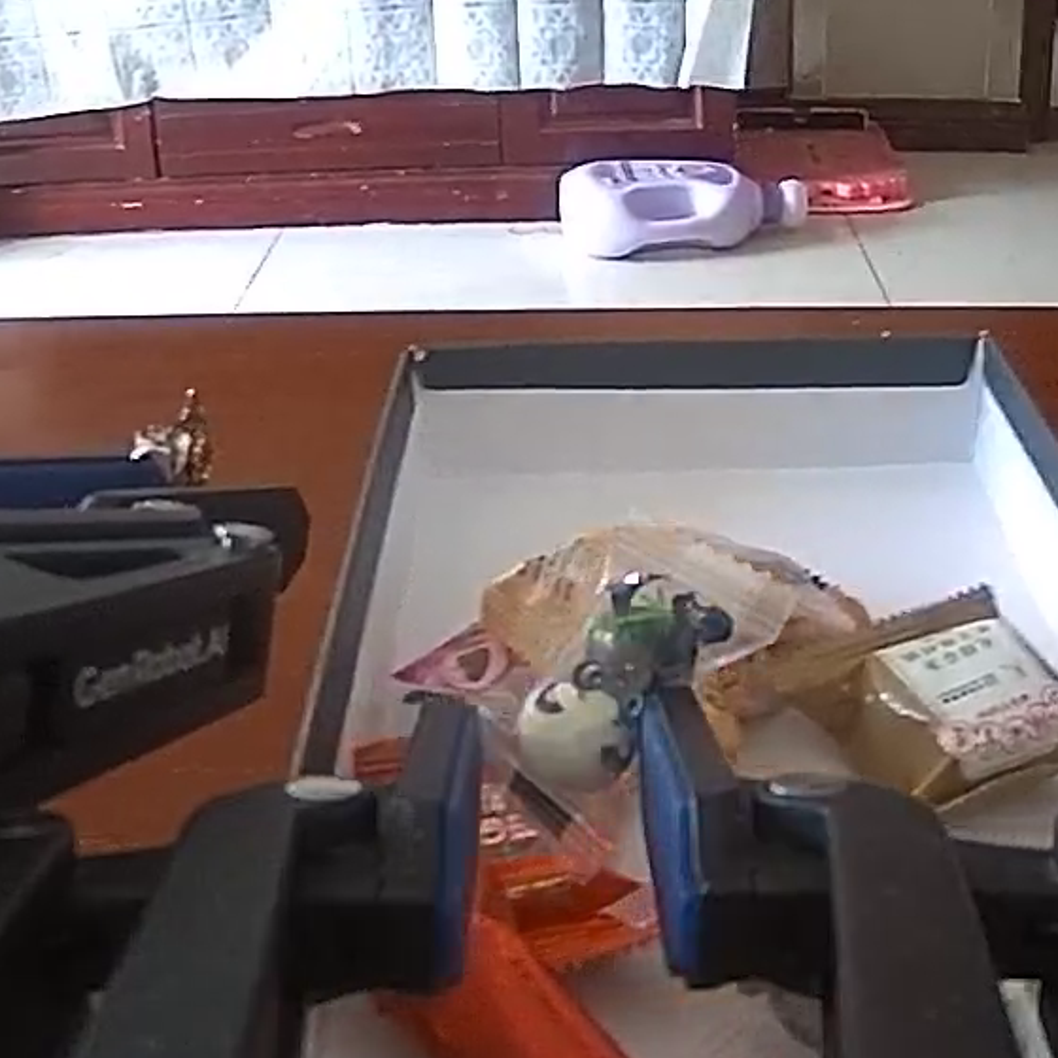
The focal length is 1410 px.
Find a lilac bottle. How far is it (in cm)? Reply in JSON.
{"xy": [614, 208], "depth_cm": 183.6}
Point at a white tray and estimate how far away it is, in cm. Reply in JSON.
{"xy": [907, 473], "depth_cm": 41.0}
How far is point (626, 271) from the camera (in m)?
1.851
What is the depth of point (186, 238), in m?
2.045
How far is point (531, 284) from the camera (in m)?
1.834
